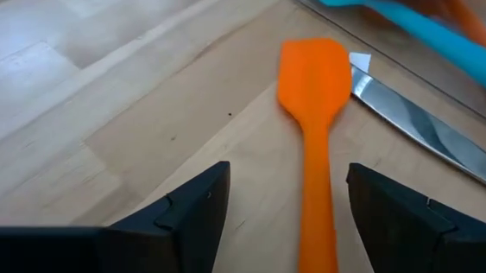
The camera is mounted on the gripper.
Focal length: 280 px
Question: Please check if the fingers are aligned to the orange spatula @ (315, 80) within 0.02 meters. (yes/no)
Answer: No.

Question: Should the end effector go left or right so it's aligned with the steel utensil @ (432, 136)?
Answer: Right.

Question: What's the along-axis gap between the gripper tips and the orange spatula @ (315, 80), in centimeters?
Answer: Around 4.0 centimeters.

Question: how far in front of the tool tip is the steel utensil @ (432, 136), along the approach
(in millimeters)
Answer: Around 15 millimeters.

